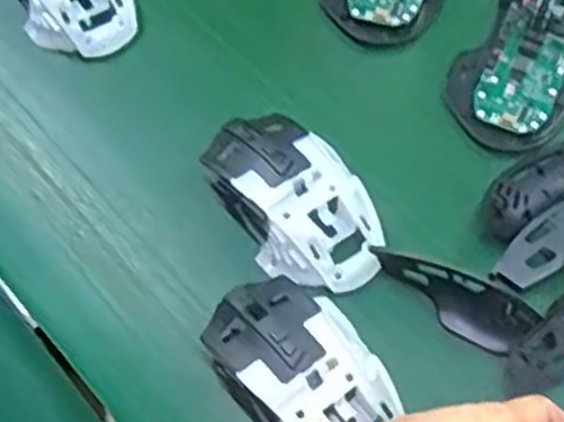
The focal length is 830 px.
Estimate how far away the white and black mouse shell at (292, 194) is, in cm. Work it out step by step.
Opposite edges: (245, 118), (349, 293)
Actual size ≈ 10.8 cm
Size in the image = √((349 − 245)² + (293 − 118)²) = 204 px
Depth = focal length × actual size / size in the image = 830 × 10.8 / 204 = 43.9 cm
